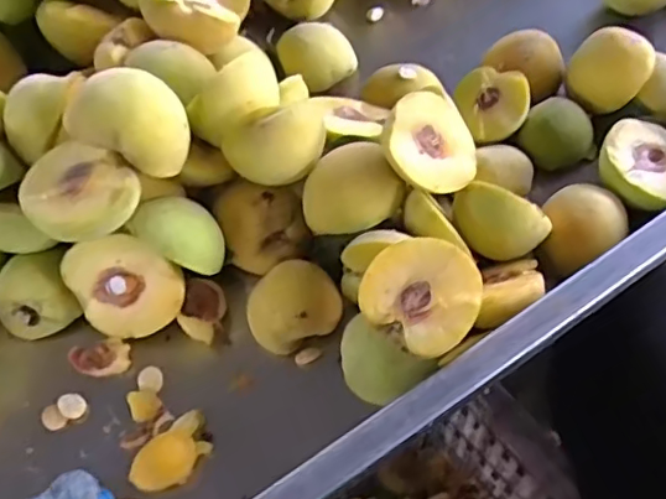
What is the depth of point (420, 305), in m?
0.367
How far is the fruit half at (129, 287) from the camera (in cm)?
41.9
